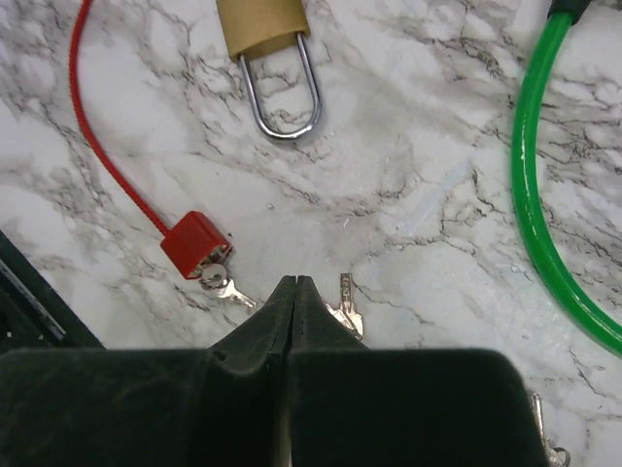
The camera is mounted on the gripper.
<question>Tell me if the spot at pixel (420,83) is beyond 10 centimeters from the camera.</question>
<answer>yes</answer>
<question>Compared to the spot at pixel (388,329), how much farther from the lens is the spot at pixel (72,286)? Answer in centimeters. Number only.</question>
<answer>5</answer>
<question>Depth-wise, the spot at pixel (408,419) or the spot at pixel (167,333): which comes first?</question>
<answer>spot at pixel (408,419)</answer>
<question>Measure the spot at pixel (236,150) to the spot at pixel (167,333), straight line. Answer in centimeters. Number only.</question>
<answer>13</answer>
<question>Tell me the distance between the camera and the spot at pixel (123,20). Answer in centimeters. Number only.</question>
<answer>29</answer>
